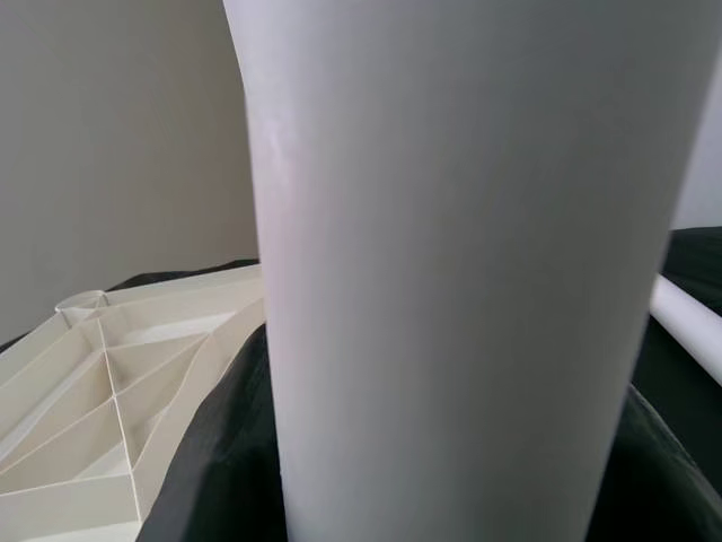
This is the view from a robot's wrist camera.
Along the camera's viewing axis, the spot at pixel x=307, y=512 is 5.9 centimeters out.
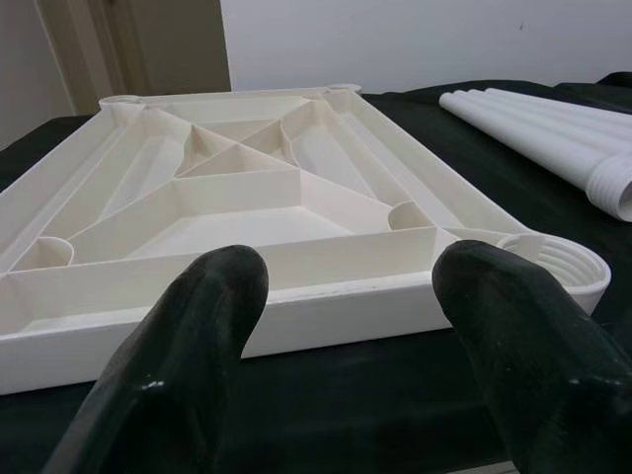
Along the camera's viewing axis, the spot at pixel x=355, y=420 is 16.5 centimeters out.
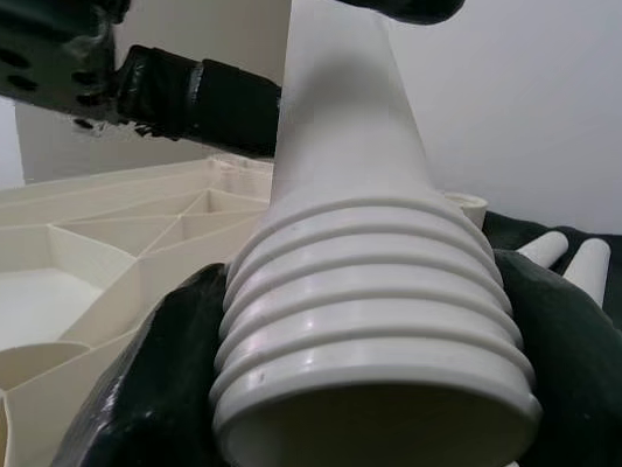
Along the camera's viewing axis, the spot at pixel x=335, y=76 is 10.9 centimeters out.
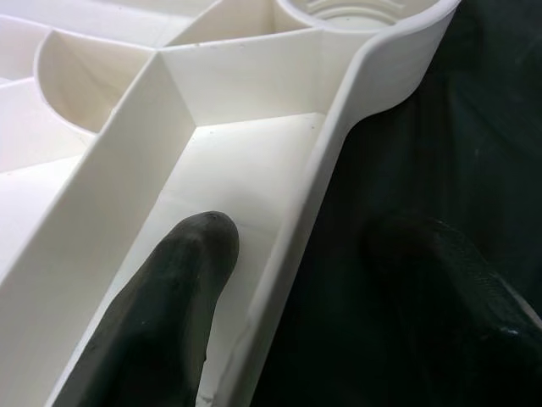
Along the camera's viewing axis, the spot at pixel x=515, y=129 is 12.5 centimeters out.
